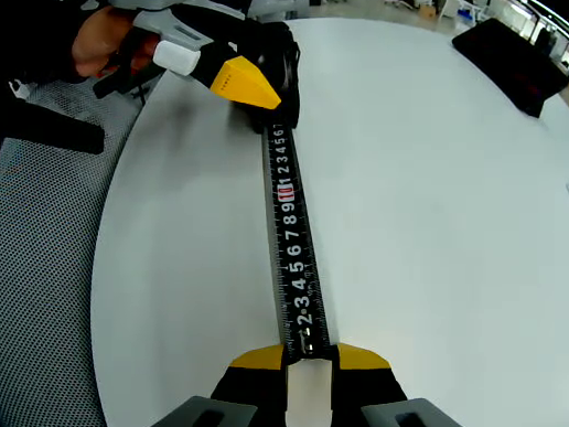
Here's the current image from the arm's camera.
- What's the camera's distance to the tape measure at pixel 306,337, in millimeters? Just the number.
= 109
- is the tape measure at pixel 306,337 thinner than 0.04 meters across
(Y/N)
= Y
